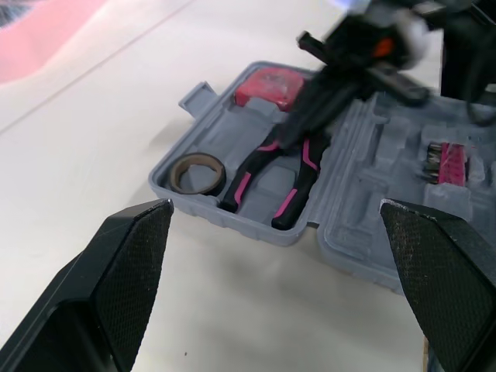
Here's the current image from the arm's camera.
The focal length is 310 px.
[request] What's the tape roll's width? No need to be exact. Say it as you would aloud.
[reply] five centimetres
[request] What depth does the camera see the tape roll at? No need to be exact. Say it as you would aloud.
[reply] twenty-five centimetres
